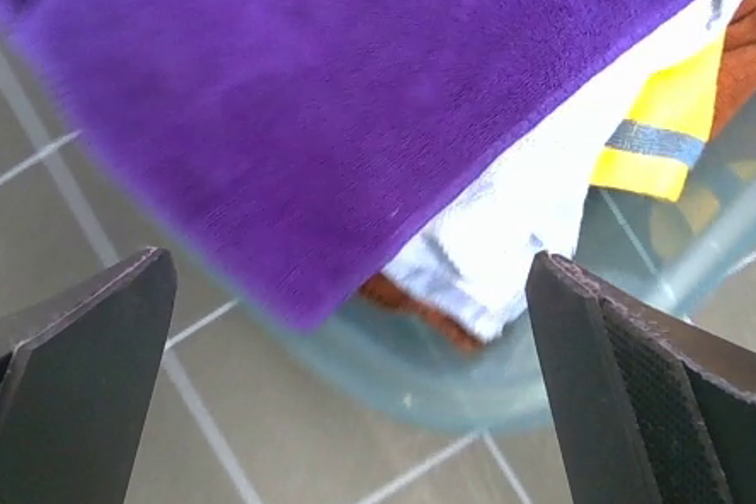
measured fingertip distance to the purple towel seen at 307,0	11.4cm
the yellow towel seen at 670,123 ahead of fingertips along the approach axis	9.5cm
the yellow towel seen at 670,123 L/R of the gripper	Right
